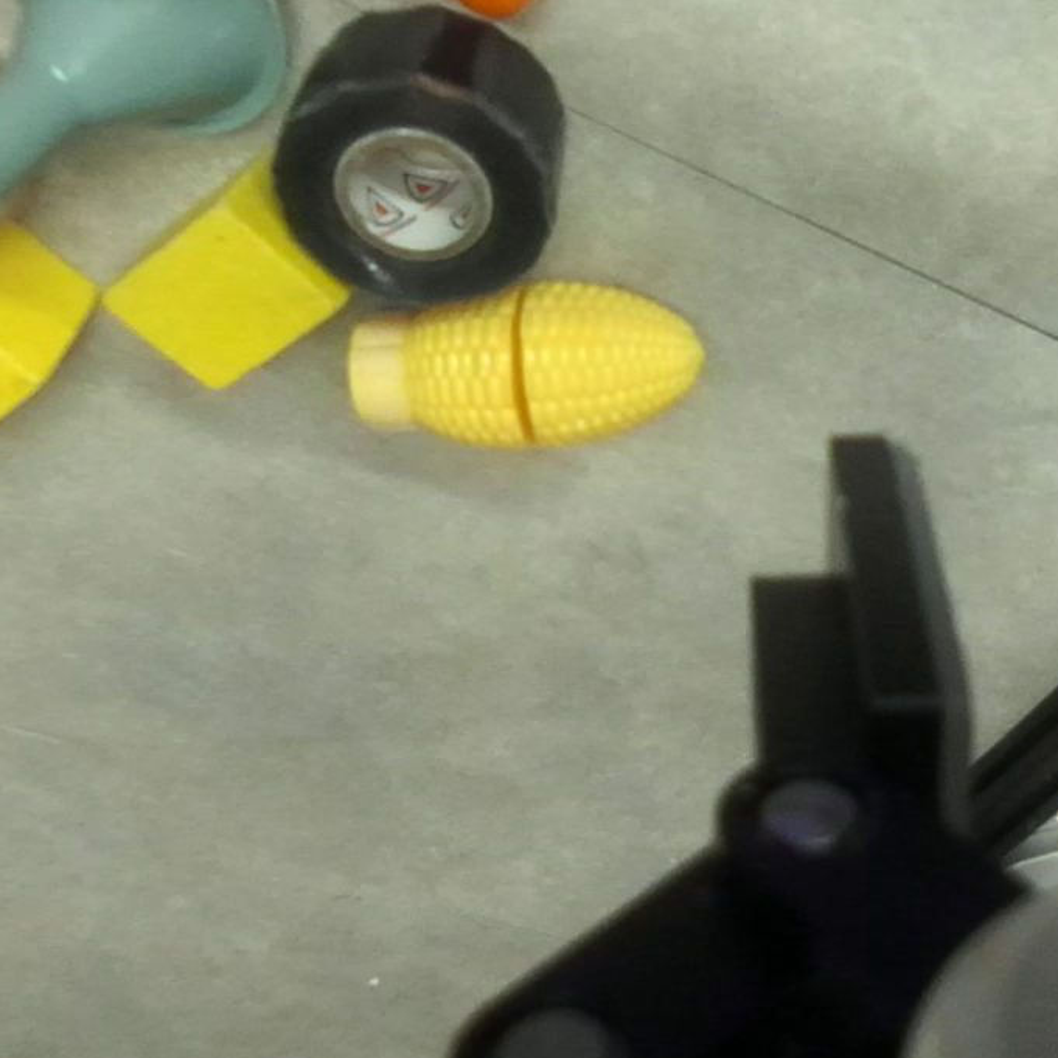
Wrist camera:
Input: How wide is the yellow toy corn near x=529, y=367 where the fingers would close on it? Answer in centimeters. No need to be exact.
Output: 4
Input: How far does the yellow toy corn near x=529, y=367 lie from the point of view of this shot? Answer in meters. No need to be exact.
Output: 0.36
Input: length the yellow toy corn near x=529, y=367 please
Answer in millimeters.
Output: 79
